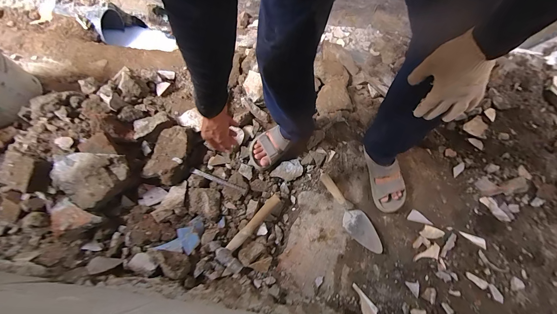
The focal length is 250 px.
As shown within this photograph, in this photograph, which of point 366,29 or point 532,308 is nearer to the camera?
point 532,308

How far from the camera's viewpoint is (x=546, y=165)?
0.868 meters

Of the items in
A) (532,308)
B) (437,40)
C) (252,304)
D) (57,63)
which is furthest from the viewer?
(57,63)

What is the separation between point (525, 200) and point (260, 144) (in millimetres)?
959

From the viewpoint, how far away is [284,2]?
0.492 metres

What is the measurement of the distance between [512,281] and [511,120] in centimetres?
54.3

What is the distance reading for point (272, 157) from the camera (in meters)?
0.926

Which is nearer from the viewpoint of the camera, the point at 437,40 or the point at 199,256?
the point at 437,40

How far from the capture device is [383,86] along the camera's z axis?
41.33 inches

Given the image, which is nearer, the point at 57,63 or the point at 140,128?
the point at 140,128

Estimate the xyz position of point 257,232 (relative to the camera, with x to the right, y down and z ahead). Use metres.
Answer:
(-0.069, 0.252, 0.855)

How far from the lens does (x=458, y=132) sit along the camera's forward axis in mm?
957

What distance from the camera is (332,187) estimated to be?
0.891 metres

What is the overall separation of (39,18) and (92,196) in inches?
41.77

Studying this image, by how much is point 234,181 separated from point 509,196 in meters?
0.985

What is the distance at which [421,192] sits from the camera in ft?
3.112

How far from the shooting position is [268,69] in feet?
1.886

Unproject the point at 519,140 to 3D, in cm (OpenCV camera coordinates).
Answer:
(84.2, -5.9, 89.1)

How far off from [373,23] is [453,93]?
93.6 cm

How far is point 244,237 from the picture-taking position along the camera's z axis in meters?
0.836

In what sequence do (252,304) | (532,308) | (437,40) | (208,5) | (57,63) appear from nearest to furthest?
1. (208,5)
2. (437,40)
3. (252,304)
4. (532,308)
5. (57,63)

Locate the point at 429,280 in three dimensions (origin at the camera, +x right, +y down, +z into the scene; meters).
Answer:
(0.499, 0.408, 0.844)

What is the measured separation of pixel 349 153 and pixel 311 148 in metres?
0.148
